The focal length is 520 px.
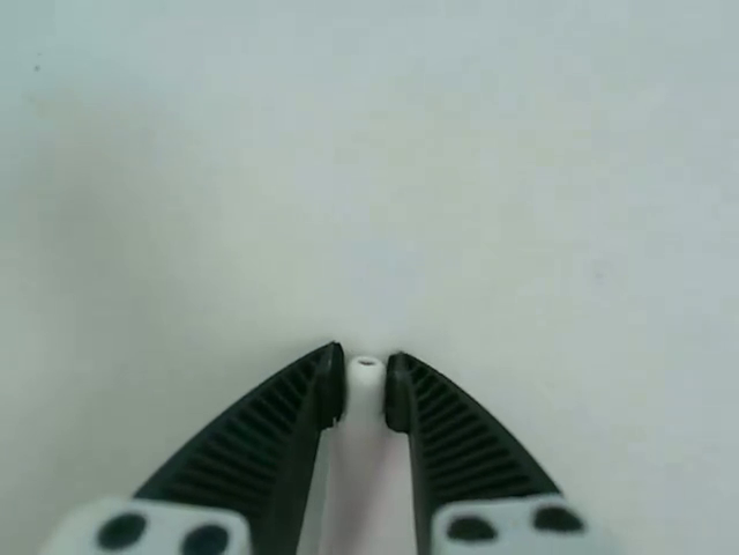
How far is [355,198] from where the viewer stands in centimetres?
13.8

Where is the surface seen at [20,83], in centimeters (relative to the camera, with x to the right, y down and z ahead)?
(-9.5, -5.1, 13.7)

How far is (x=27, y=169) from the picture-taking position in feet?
0.46

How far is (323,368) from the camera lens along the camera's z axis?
0.12 m

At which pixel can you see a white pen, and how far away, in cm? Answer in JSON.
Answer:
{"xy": [364, 377], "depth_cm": 13.2}

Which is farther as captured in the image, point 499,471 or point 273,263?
point 273,263

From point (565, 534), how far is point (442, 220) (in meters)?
0.08

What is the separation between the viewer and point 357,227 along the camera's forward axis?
0.14 meters

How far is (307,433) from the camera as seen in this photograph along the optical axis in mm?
107

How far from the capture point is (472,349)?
0.469 ft

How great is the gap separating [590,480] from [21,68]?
7.49 inches

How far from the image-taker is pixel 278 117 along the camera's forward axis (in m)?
0.14

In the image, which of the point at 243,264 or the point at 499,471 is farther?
the point at 243,264

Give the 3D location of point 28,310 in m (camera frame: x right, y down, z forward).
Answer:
(-0.100, 0.009, 0.148)

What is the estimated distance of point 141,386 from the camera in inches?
5.92

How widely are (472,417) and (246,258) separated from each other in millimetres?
75

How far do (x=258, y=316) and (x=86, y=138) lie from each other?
0.07 metres
